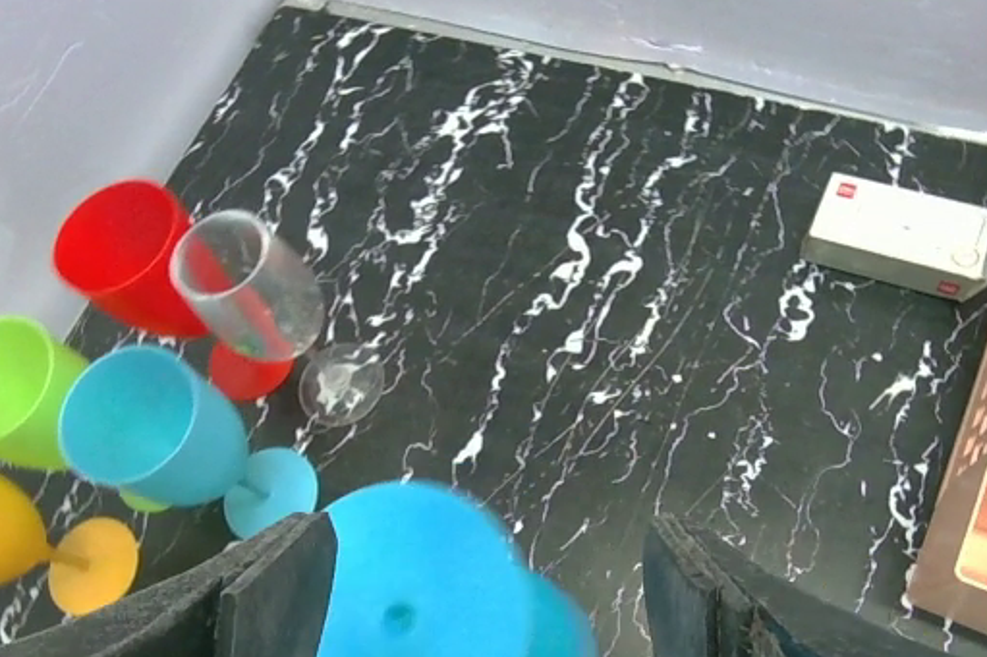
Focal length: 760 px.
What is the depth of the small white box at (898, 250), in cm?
50.4
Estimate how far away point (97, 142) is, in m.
0.66
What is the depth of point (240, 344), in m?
0.45
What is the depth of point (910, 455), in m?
0.49
